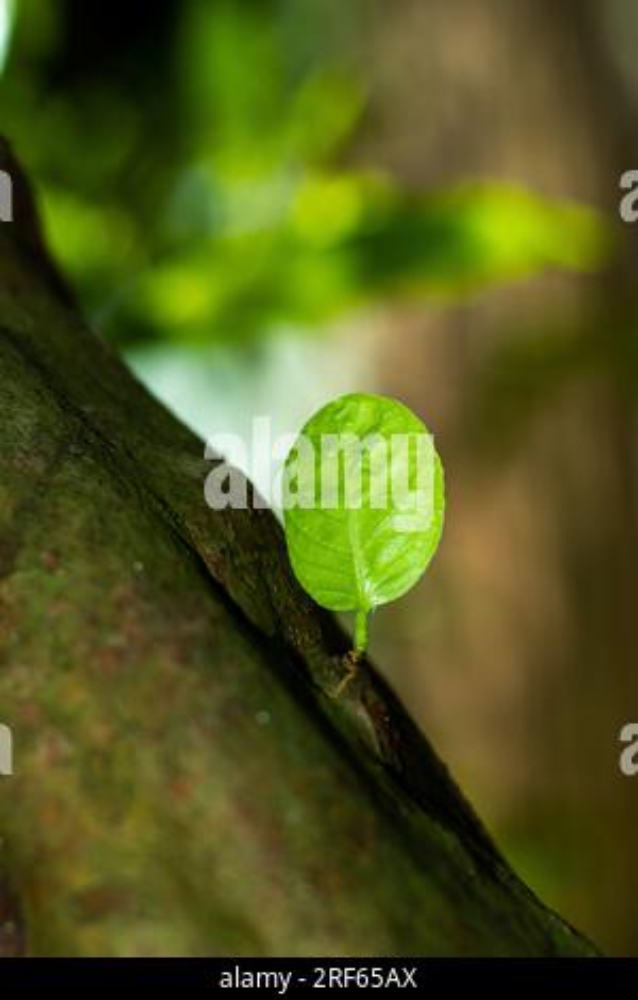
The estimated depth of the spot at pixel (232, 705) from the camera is 35 cm.
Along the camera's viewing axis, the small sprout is 39 cm out.
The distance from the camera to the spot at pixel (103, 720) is 35 cm.
